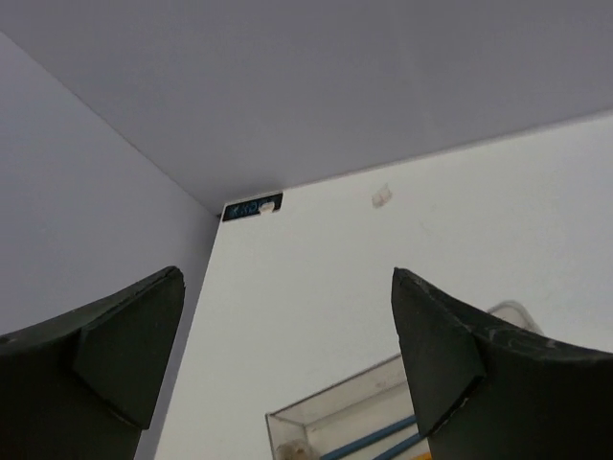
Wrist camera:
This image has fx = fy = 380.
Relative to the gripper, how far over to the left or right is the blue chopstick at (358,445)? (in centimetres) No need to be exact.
Right: 6 cm.
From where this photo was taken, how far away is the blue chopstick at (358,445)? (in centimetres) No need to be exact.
33 cm.
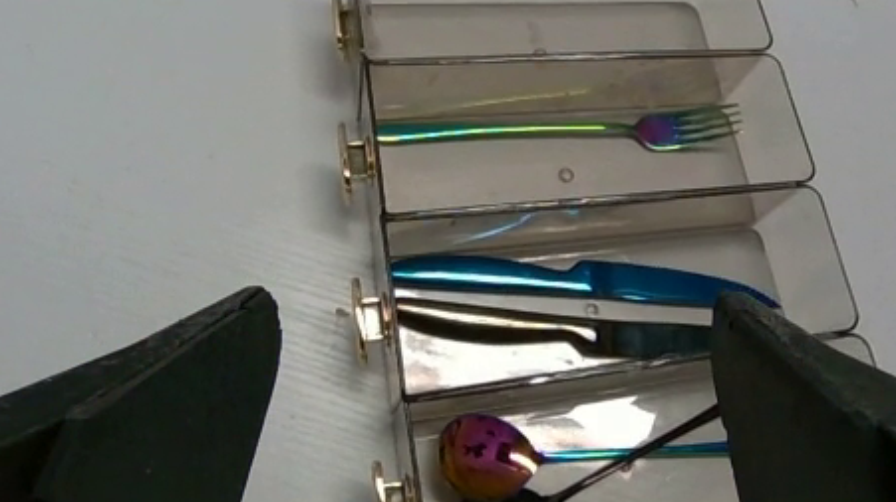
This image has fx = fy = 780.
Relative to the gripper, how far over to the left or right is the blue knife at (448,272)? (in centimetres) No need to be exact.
Left: 3 cm.
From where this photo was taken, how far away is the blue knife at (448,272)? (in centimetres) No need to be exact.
40 cm.
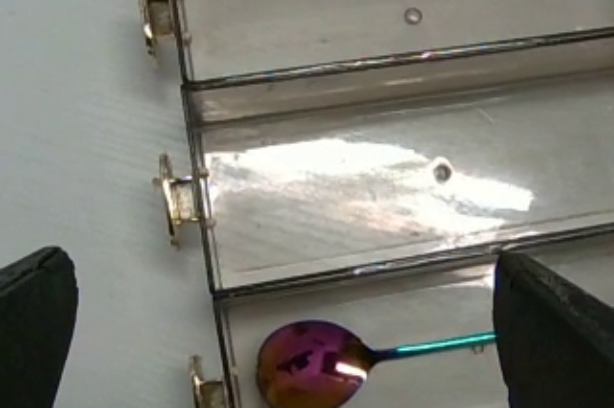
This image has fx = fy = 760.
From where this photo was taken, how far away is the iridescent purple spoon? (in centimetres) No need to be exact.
30 cm.
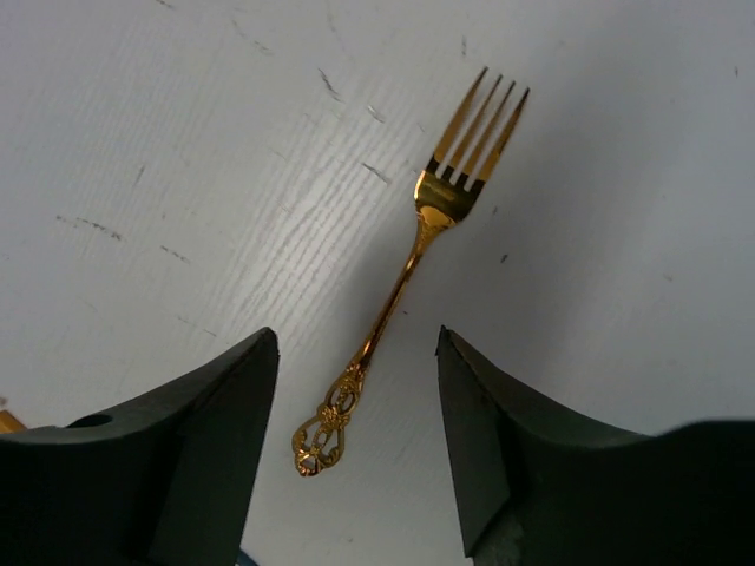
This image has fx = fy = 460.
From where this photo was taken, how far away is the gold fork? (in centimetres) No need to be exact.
21 cm.
